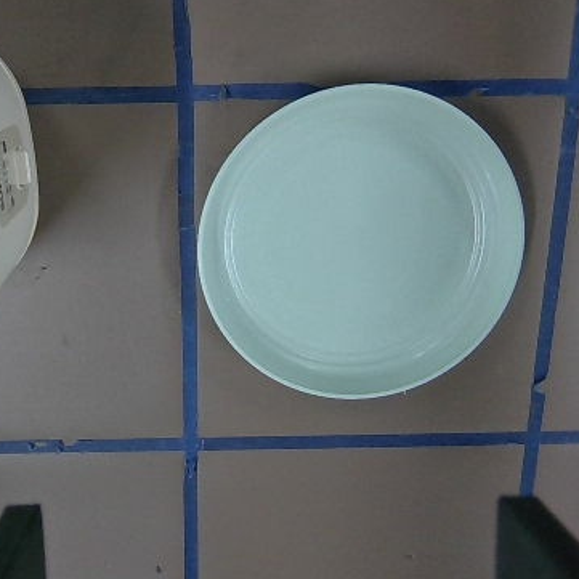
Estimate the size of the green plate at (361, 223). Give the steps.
Physical size ≈ 20.2 cm
Opposite edges: (199, 242), (523, 242)
Size in pixels = 523 - 199 = 324 px
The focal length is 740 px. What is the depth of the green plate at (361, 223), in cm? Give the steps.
Depth = focal length × physical size / size in pixels = 740 × 20.2 / 324 = 46.1 cm
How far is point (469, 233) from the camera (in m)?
0.467
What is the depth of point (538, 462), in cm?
52.2
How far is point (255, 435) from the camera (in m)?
0.515
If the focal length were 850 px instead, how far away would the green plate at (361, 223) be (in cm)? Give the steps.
Depth = focal length × physical size / size in pixels = 850 × 20.2 / 324 = 53.0 cm
